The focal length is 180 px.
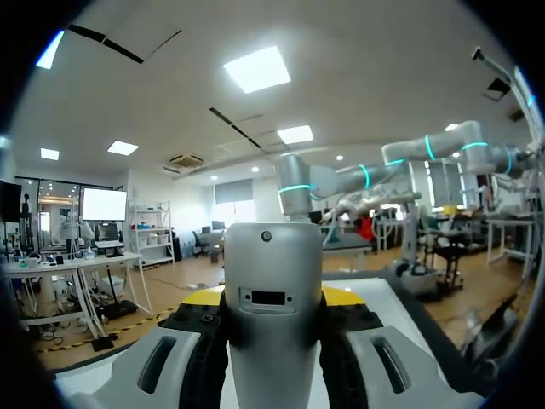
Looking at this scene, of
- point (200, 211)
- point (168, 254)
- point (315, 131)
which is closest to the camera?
point (315, 131)

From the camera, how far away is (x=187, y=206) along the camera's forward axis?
526.9 centimetres

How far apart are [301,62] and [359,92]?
3.243ft

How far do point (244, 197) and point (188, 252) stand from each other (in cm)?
250.9

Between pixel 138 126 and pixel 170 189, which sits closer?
pixel 138 126

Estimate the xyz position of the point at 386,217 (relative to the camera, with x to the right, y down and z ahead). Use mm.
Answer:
(3080, 195, 4423)

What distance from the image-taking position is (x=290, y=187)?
52.7 centimetres

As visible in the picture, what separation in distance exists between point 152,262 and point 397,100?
19.597ft

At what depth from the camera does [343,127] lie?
2.988 meters

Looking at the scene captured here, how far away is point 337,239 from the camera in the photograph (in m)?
2.056

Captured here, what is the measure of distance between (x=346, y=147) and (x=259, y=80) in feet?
9.045

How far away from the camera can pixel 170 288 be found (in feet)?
7.992

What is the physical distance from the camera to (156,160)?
3.502 m

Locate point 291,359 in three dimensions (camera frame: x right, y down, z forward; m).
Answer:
(0.007, 0.073, 0.066)

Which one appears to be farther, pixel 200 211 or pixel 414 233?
pixel 200 211

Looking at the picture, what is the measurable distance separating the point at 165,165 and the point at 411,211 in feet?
16.993

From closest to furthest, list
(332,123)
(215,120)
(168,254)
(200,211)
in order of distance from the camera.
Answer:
(215,120), (332,123), (168,254), (200,211)

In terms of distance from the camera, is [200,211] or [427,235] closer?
[427,235]

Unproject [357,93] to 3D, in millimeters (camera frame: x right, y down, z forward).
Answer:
(1118, -1634, 1938)

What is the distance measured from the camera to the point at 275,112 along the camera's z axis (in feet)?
8.135

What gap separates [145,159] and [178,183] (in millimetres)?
1758

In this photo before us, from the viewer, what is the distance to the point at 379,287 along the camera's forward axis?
0.531 meters

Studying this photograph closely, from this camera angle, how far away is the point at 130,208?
11.416 ft
